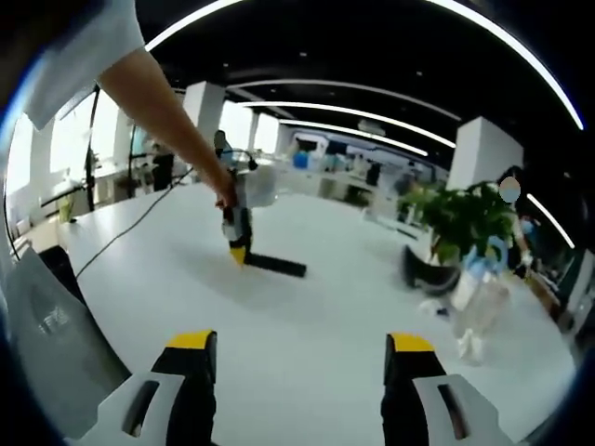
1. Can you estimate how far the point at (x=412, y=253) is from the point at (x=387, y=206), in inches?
89.6 inches
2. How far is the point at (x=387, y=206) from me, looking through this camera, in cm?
247.3 centimeters
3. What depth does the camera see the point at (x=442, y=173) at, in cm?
402.7 centimeters
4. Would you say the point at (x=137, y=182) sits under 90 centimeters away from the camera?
no
